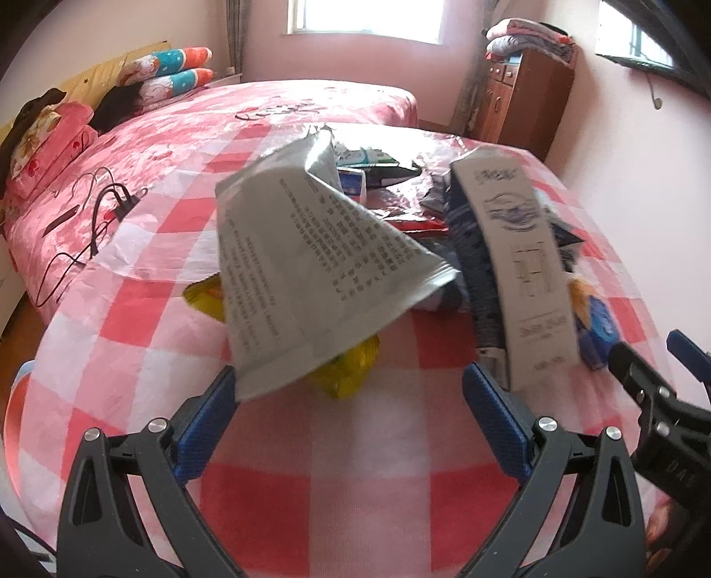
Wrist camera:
the surface at column 422, row 64 distance to camera ... 167.4 cm
farther from camera (the surface at column 323, row 325 vs the surface at column 501, row 421) ... the surface at column 323, row 325
the surface at column 525, row 132-the surface at column 383, row 260 closer to camera ... the surface at column 383, row 260
camera-to-surface at column 185, row 265 distance ... 17.8 cm
camera range to the surface at column 562, row 300 ... 11.5 cm
